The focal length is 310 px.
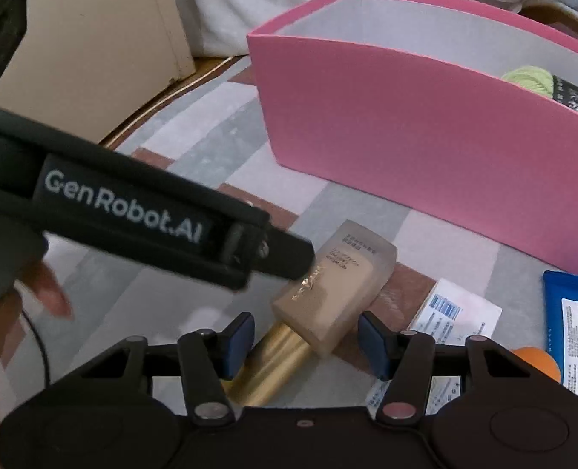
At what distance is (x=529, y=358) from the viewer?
0.357 ft

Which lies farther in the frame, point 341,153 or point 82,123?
point 82,123

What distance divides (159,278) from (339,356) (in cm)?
12.7

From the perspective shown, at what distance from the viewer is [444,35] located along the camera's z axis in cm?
25.0

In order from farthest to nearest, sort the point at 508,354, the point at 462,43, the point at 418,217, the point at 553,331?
the point at 462,43 → the point at 418,217 → the point at 553,331 → the point at 508,354

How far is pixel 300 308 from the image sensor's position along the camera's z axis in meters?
0.14

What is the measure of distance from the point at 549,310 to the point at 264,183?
0.22m

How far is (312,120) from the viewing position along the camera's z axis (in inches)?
7.50

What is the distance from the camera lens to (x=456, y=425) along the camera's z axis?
0.05 meters

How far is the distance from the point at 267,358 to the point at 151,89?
366 millimetres

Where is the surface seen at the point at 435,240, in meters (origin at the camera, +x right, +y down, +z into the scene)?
(0.094, 0.004, 0.189)

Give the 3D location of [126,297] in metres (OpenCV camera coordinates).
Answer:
(-0.112, 0.042, 0.194)

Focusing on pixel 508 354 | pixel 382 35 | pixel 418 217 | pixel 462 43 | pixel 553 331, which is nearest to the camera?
pixel 508 354

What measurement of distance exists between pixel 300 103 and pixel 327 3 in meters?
0.13

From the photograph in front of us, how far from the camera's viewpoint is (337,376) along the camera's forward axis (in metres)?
0.15

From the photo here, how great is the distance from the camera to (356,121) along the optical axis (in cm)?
17.3

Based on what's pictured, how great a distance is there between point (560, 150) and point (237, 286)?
0.16 metres

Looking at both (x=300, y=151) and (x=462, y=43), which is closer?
(x=300, y=151)

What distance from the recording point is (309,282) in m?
0.15

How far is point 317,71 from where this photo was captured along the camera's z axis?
6.20 inches

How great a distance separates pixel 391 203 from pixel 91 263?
0.761 feet

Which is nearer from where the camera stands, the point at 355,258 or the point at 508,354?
the point at 508,354

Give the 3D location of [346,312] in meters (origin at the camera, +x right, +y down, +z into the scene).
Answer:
(0.026, 0.036, 0.141)
